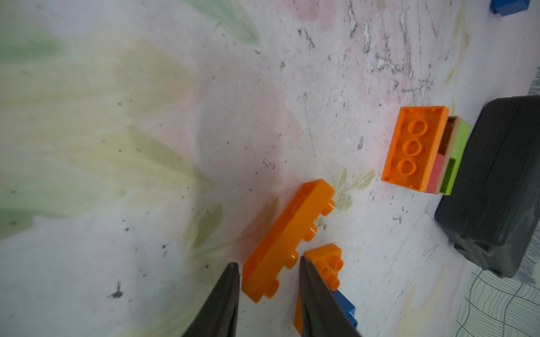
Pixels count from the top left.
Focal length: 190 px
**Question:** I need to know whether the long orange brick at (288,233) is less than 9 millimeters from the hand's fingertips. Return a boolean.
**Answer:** False

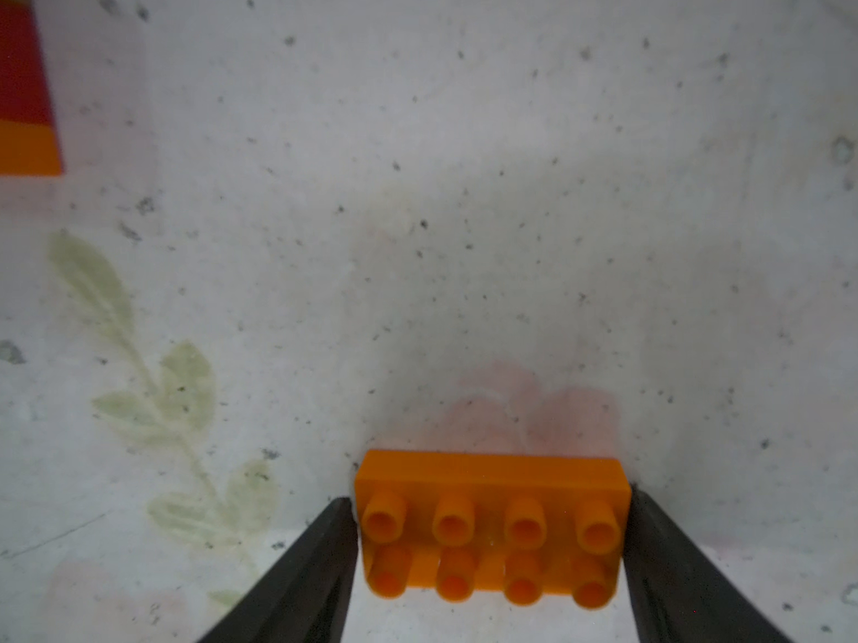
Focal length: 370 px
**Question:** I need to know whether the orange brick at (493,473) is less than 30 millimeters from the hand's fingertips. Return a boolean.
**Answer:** True

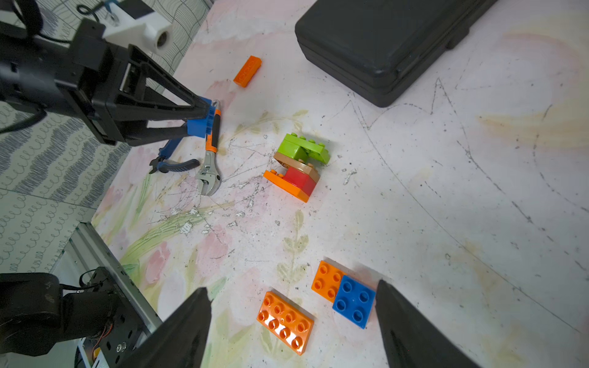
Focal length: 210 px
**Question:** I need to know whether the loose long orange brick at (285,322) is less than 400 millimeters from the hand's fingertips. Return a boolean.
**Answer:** True

